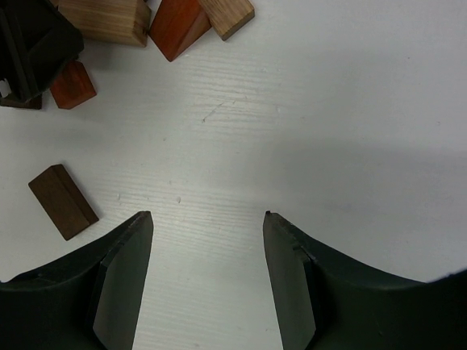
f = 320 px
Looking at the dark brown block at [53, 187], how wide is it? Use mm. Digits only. 33
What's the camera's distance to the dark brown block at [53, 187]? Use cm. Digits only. 26.4
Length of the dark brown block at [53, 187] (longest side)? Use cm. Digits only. 5.8
